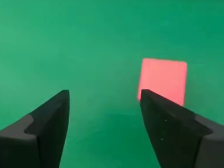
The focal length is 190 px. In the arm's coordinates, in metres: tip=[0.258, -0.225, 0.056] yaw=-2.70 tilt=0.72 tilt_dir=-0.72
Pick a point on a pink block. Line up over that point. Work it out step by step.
Pink block: pixel (163, 79)
Spot straight below the gripper: (121, 105)
Error right in the image ≈ 0.035 m
Error up in the image ≈ 0.014 m
Image right, in the arm's axes = (cos(yaw), sin(yaw)) = (cos(-2.70), sin(-2.70)) = (-0.904, -0.427)
Image up, in the arm's axes = (-sin(yaw), cos(yaw)) = (0.427, -0.904)
Move = error right * image right + error up * image up = 0.035 * (-0.904, -0.427) + 0.014 * (0.427, -0.904) = (-0.026, -0.028) m
Target = tip + move = (0.258, -0.225) + (-0.026, -0.028) = (0.232, -0.253) m
Length of the move = sqrt((-0.026)^2 + (-0.028)^2) = 0.038 m
Lined up before moving (within 0.02 m)? 0.038 >= 0.02, so no
